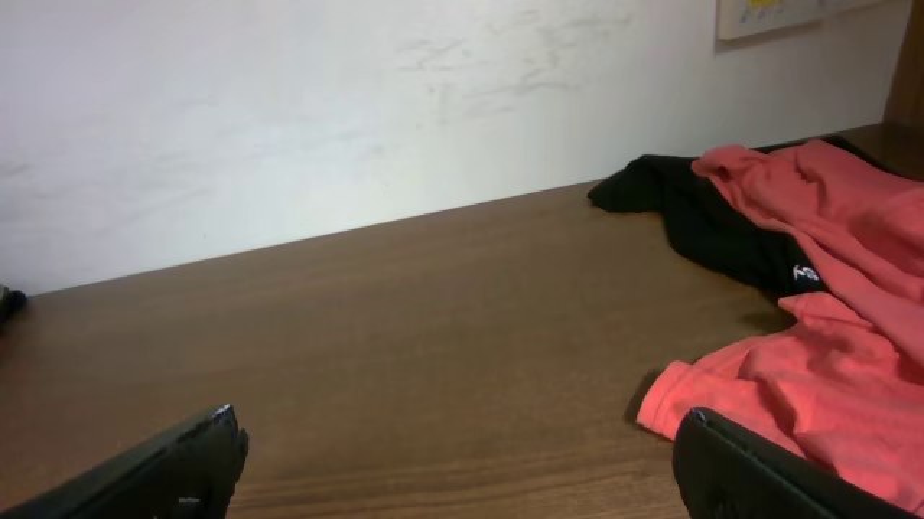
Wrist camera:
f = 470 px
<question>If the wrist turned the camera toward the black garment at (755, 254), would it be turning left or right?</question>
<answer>right</answer>
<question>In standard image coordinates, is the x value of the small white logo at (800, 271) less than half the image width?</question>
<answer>no</answer>
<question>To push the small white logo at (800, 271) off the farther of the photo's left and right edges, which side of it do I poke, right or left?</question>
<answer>right</answer>
